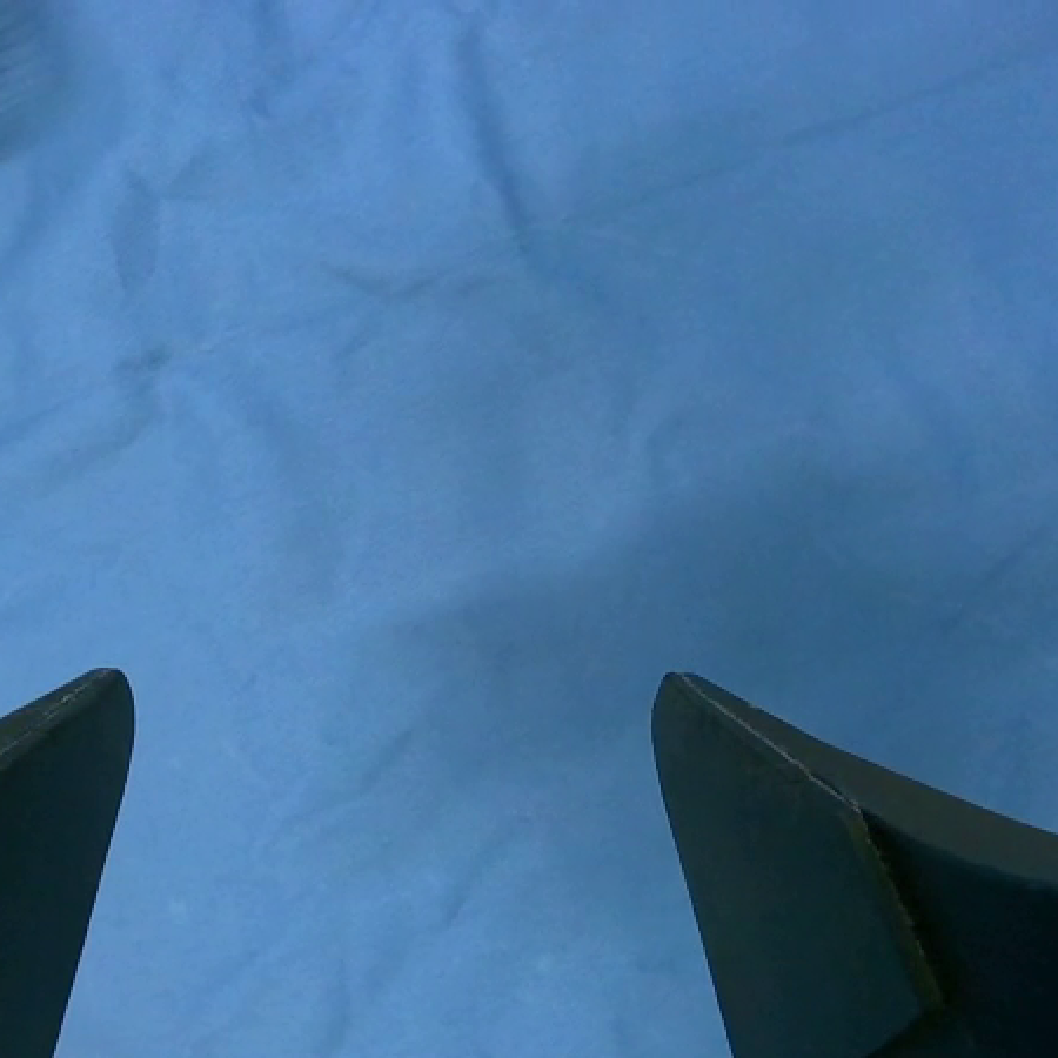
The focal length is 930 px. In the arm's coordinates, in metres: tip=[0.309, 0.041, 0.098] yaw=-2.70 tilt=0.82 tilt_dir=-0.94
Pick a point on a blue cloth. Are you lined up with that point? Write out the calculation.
Blue cloth: at (400, 377)
Going straight down, the gripper lands at: (454, 607)
Error right in the image ≈ -0.014 m
Error up in the image ≈ 0.061 m
Image right, in the arm's axes = (cos(yaw), sin(yaw)) = (cos(-2.70), sin(-2.70)) = (-0.904, -0.427)
Image up, in the arm's axes = (-sin(yaw), cos(yaw)) = (0.427, -0.904)
Move = error right · image right + error up · image up = -0.014 · (-0.904, -0.427) + 0.061 · (0.427, -0.904) = (0.039, -0.049) m
Goal = tip + move = (0.309, 0.041) + (0.039, -0.049) = (0.348, -0.008) m
Distance to move = √(0.039² + (-0.049)²) = 0.063 m
Lined up (within 0.02 m)? 0.063 ≥ 0.02, so no
